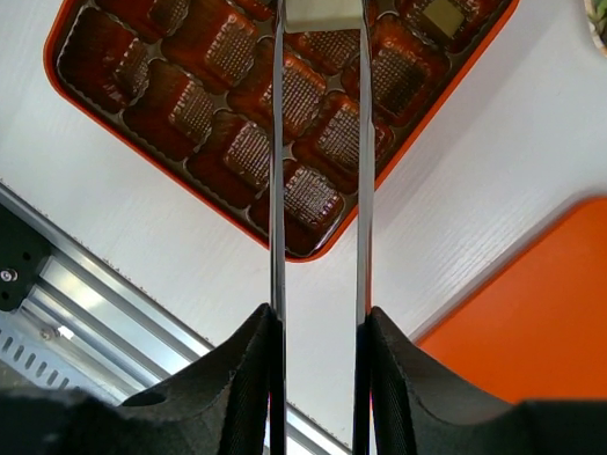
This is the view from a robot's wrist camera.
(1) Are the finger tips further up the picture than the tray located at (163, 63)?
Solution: no
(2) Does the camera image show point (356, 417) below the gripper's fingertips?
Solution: yes
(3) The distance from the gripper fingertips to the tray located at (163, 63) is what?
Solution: 18.1 cm
